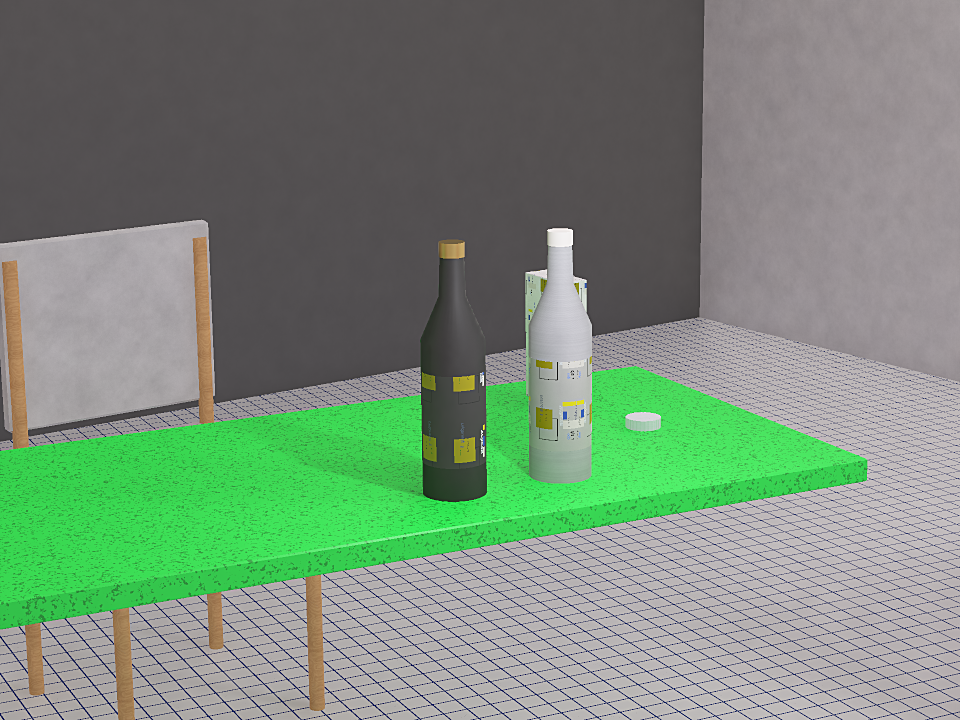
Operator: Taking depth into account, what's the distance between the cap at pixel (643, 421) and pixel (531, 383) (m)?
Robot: 0.28 meters.
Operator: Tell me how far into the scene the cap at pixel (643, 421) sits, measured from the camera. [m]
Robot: 2.67 meters.
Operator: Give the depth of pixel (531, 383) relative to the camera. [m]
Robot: 2.45 meters.
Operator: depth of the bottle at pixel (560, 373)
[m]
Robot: 2.42 meters.
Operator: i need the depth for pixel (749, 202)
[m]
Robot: 6.66 meters.
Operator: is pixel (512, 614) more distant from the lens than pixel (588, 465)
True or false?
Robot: True.
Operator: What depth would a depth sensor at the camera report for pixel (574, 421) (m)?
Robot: 2.44 meters.
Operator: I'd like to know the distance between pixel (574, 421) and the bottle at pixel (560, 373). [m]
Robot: 0.06 meters.
